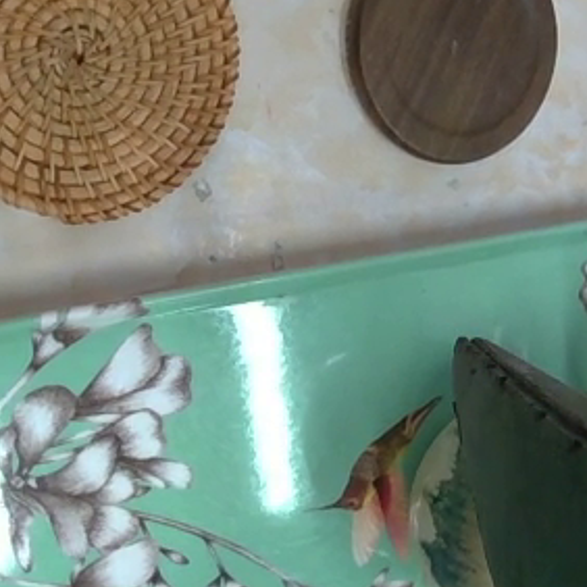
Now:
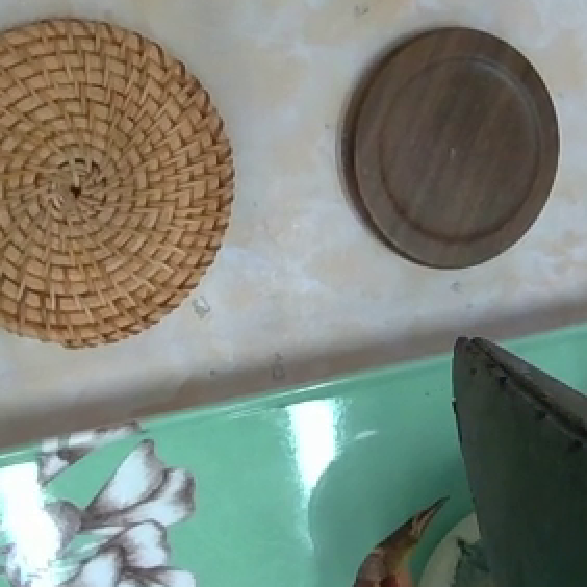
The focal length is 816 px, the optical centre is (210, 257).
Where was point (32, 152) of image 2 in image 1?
[34, 14]
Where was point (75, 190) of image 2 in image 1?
[78, 57]
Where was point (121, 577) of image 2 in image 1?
[116, 468]
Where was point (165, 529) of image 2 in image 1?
[161, 419]
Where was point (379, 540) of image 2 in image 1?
[374, 438]
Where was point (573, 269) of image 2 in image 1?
[565, 173]
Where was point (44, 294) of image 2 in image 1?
[43, 165]
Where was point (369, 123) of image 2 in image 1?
[374, 9]
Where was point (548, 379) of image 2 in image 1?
on the gripper
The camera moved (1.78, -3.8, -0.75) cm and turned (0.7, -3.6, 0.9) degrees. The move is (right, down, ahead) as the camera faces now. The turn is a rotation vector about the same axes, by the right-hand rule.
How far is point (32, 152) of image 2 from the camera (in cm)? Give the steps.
In image 1: (34, 14)
Lens distortion: small
Without the rotation = (34, 14) rotated by (-0.7, 3.6, -0.9) degrees = (84, 30)
Disparity in y = 30 − 152 = -122 px
Pixels from centre = 30 − 257 = -227 px
Depth = (focal length × move down − pixels from centre × move ahead) / disparity = (816 × (-3.8) − (-227) × (-0.75)) / (-122) = (-3100.8 − 170.25) / (-122) = -3271.05 / (-122) = 26.8 cm
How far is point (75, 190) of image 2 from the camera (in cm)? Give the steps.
In image 1: (78, 57)
Lens distortion: small
Without the rotation = (78, 57) rotated by (-0.7, 3.6, -0.9) degrees = (127, 71)
Disparity in y = 71 − 190 = -119 px
Pixels from centre = 71 − 257 = -186 px
Depth = (focal length × move down − pixels from centre × move ahead) / disparity = (816 × (-3.8) − (-186) × (-0.75)) / (-119) = (-3100.8 − 139.5) / (-119) = -3240.3 / (-119) = 27.2 cm
